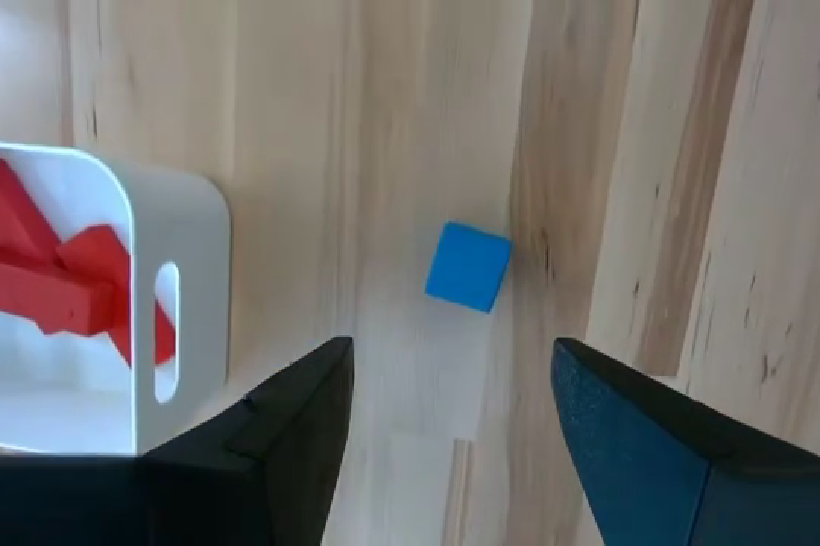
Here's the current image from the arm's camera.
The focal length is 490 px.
Input: camera fixed. does the red block at (15, 285) move left or right to get centred horizontally?
(A) right (B) left
Output: A
Input: The red block at (15, 285) stays put; if you carried the small blue cube at (471, 257) there, would you move it right or left across the image?
(A) right (B) left
Output: B
Input: Quick one: the small blue cube at (471, 257) wider than 1.8 inches?
(A) No (B) Yes
Output: A
